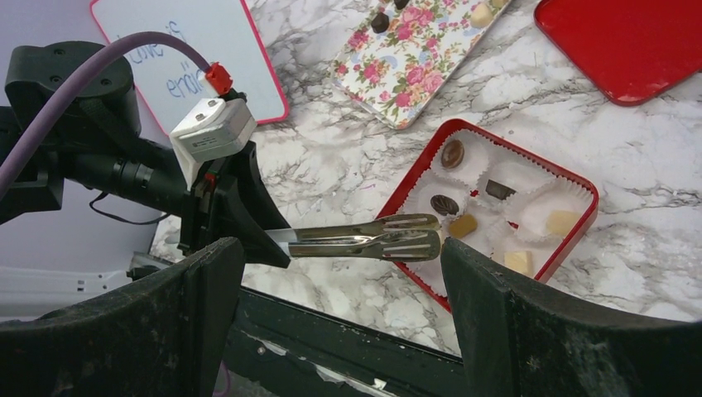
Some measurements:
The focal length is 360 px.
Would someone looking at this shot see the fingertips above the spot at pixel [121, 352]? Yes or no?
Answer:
Yes.
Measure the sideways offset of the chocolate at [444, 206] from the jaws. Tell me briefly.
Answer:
Roughly 5 inches right for the chocolate at [444, 206].
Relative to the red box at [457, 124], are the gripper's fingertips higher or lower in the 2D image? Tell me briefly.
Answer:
In the 2D image, the gripper's fingertips appear lower than the red box at [457, 124].
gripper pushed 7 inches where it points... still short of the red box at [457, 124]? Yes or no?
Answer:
Yes.
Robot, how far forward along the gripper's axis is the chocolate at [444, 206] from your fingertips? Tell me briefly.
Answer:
8 inches along the approach axis.
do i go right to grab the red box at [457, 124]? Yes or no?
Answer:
Yes.
